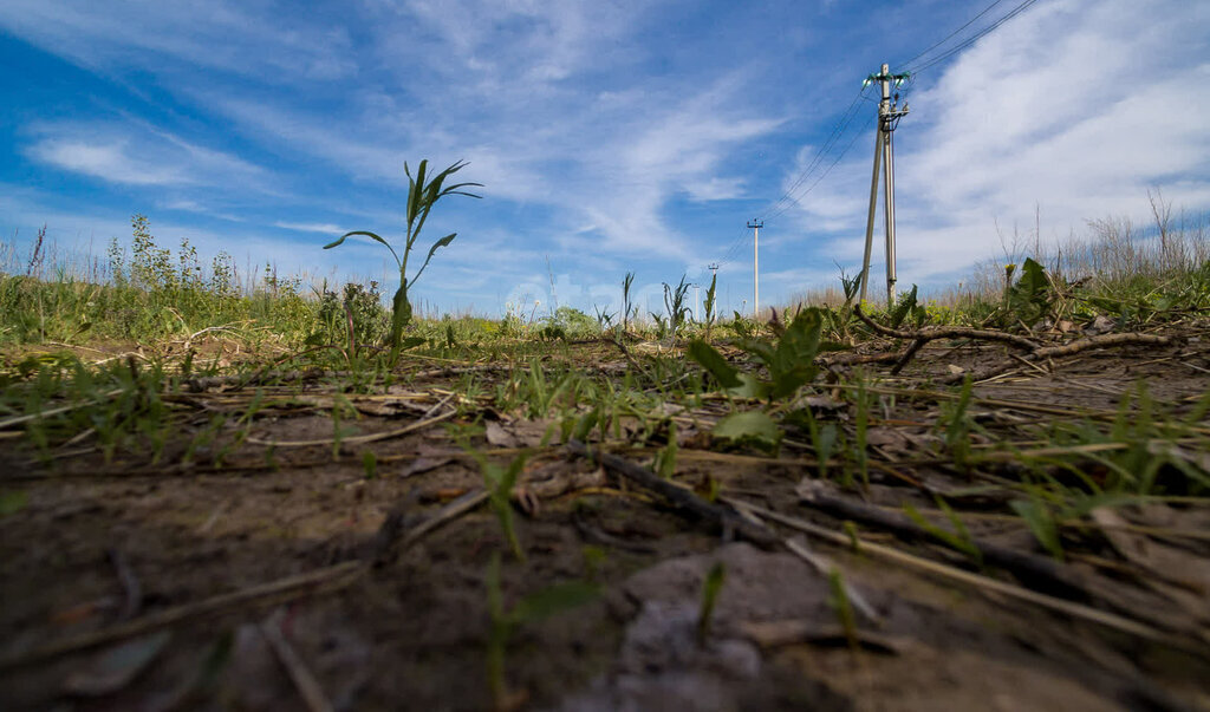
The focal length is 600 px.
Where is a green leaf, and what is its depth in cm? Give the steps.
Position in the image: (552, 601)
Opposite edges: (508, 616), (599, 587)
Size in the image = sqrt((599 - 508)^2 + (616 - 587)^2) = 96 px
Real size ≈ 3.8 cm
Depth = focal length * real size / size in the image = 600 * 3.8 / 96 = 23.8 cm
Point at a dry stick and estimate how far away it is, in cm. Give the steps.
Position in the image: (970, 576)
Opposite edges: (720, 497), (1203, 653)
Size in the image = sqrt((1203 - 720)^2 + (653 - 497)^2) = 508 px
Real size ≈ 22.3 cm
Depth = focal length * real size / size in the image = 600 * 22.3 / 508 = 26.3 cm
